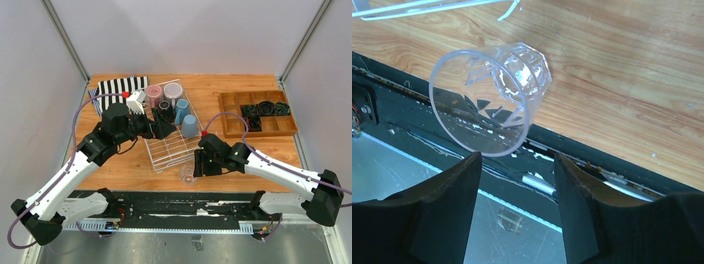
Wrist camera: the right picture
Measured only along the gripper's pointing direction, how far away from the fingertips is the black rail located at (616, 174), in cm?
Approx. 4.4 cm.
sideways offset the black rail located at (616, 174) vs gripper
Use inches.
My estimate is 4.5 in right.
